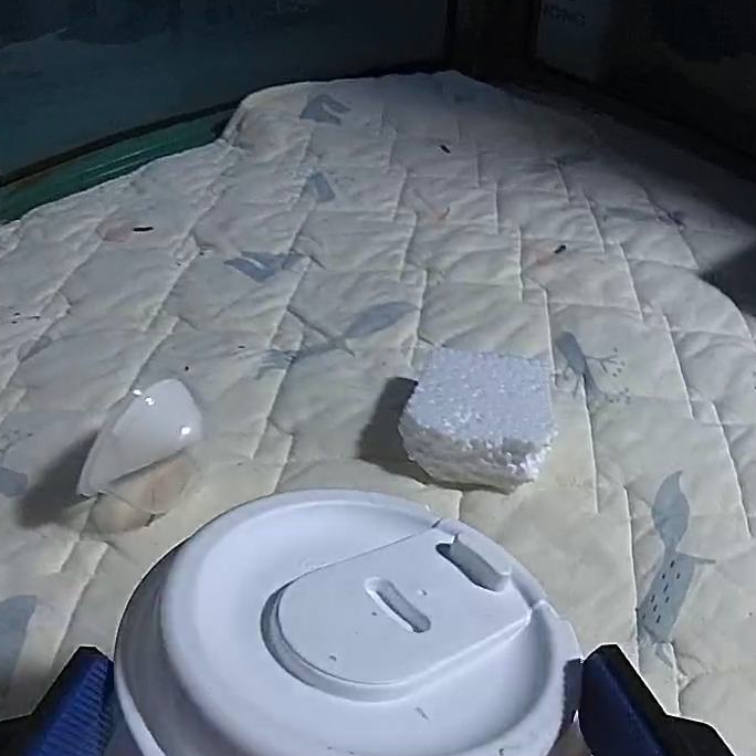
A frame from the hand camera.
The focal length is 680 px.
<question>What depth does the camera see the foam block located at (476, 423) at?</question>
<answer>roughly 28.1 centimetres</answer>
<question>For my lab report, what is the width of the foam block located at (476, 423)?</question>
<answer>roughly 6.5 centimetres</answer>
